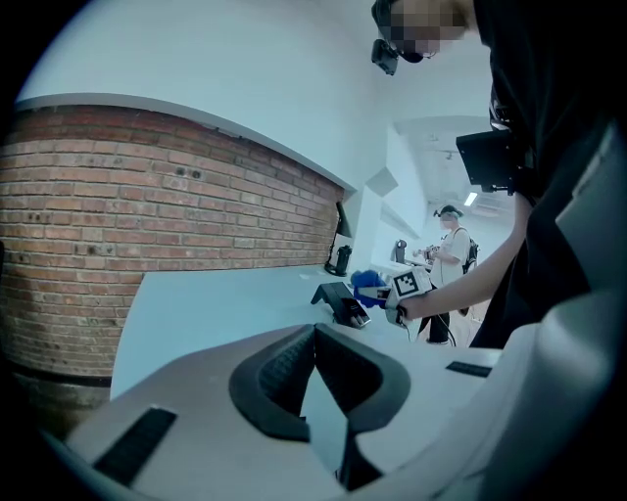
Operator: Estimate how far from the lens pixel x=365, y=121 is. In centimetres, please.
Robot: Maybe 99.7 cm.
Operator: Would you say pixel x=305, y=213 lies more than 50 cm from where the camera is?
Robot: yes
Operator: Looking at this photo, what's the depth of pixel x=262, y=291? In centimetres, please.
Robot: 59.4 cm.
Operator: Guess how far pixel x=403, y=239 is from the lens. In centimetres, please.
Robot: About 303.5 cm.
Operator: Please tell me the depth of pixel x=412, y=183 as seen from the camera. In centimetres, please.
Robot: Close to 215.4 cm.
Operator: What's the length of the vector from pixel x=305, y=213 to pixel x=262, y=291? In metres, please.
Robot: Estimated: 0.599 m.
